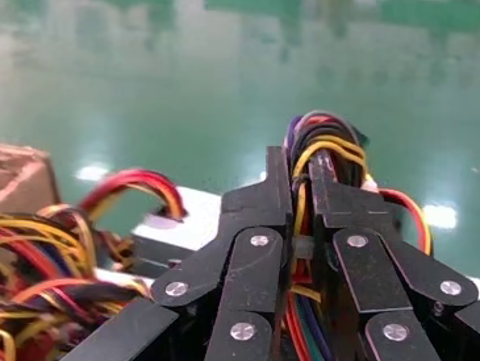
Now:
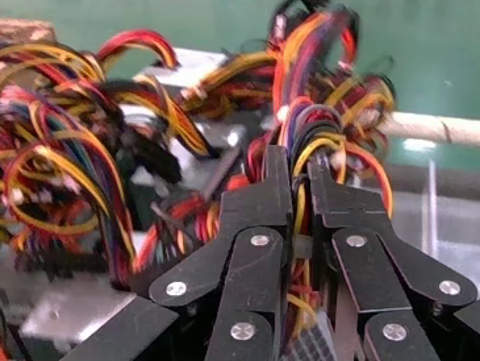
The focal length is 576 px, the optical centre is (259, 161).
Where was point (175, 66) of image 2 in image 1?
[181, 215]
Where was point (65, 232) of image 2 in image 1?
out of view
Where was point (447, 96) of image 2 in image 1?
[470, 177]
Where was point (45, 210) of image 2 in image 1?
out of view
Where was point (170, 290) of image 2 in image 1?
on the gripper
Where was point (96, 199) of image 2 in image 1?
out of view
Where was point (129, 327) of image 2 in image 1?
on the gripper
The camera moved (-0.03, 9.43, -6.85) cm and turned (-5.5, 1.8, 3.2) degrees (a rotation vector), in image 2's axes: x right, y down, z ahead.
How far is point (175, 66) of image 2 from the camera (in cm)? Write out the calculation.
Match in image 1: (181, 215)
Lens distortion: small
Corrected for the turn = (181, 215) rotated by (5.5, -1.8, -3.2) degrees = (164, 164)
Parallax in y = 164 - 66 = 98 px
Pixels from centre = 164 - 161 = 3 px
Depth = (focal length * move down - pixels from centre * move ahead) / parallax = (576 * 9.43 - 3 * (-6.85)) / 98 = (5431.68 - (-20.55)) / 98 = 5452.23 / 98 = 55.6 cm
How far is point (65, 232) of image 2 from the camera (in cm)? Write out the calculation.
Match in image 1: out of view, so can't triangulate
Estimated depth ≈ 30.3 cm
